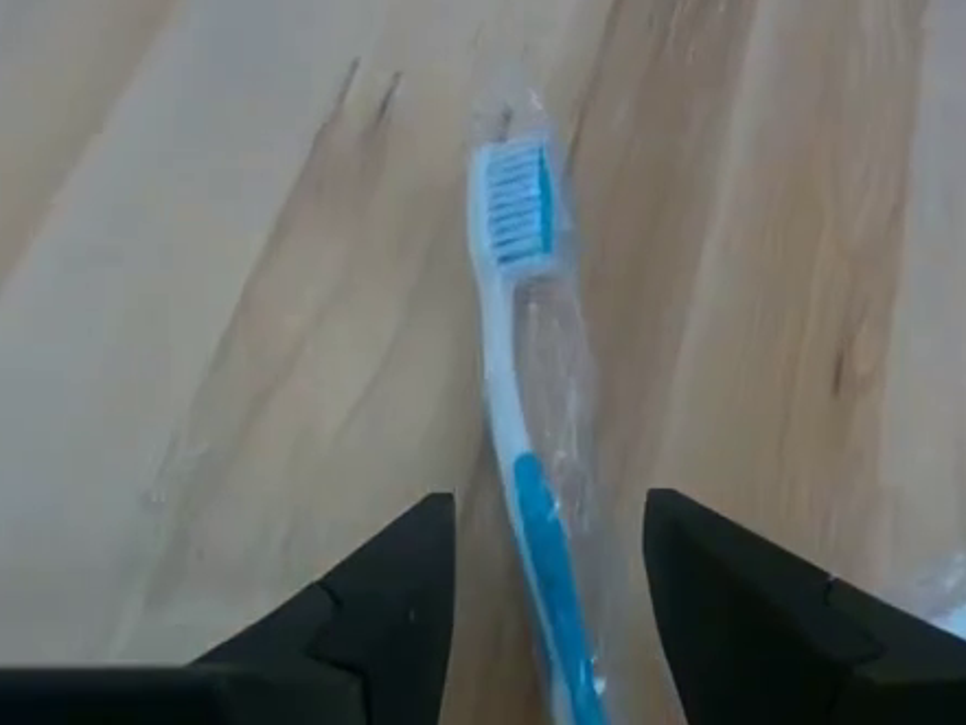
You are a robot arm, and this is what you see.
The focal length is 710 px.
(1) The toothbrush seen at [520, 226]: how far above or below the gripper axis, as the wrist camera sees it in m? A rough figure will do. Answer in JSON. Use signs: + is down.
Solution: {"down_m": -0.04}
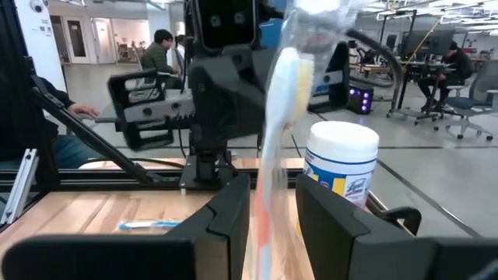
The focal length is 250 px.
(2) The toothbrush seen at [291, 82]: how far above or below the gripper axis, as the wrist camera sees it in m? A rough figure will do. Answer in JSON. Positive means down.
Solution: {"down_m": -0.04}
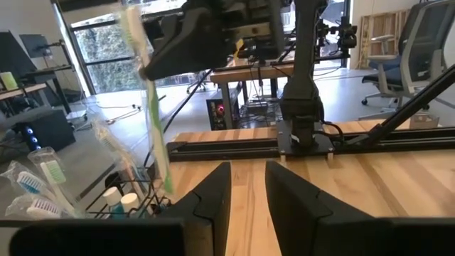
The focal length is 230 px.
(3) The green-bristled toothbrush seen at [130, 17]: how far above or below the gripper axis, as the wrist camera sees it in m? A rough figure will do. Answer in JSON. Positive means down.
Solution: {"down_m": -0.08}
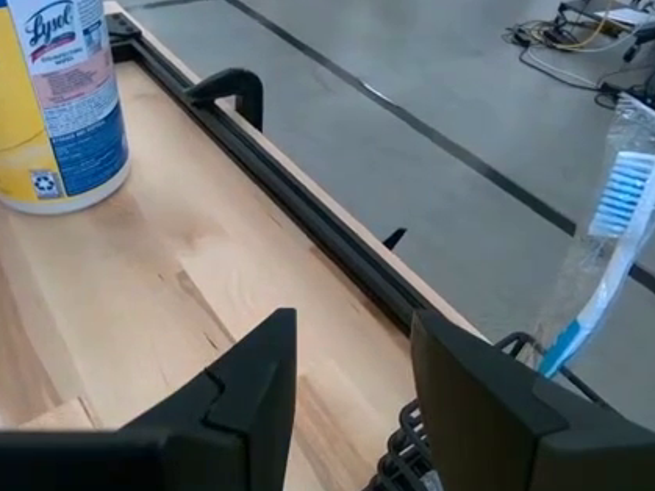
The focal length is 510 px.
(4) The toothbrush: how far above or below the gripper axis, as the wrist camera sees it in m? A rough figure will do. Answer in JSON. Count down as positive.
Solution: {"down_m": -0.02}
